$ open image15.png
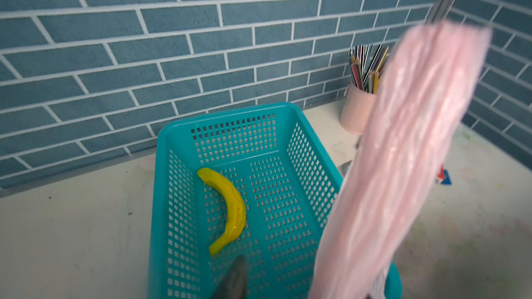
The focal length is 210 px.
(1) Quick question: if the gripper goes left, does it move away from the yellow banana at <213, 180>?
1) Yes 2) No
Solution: 2) No
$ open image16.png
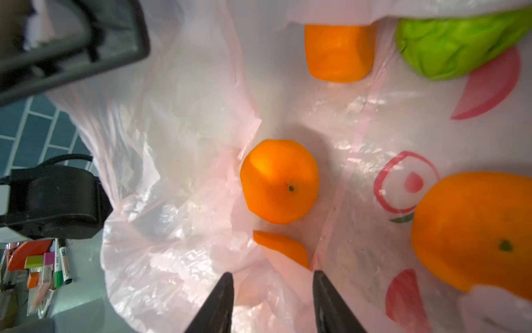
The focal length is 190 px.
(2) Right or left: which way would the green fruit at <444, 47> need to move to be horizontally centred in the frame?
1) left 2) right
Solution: 1) left
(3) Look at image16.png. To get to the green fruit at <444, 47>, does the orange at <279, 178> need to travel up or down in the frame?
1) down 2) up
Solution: 2) up
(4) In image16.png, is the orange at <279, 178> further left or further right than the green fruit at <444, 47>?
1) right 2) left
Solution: 2) left
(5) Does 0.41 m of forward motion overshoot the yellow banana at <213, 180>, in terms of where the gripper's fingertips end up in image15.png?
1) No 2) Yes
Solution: 2) Yes
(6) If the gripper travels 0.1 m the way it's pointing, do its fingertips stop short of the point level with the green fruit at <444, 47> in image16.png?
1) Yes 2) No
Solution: 2) No
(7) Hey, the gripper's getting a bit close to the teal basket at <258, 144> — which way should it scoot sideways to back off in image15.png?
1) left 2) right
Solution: 2) right
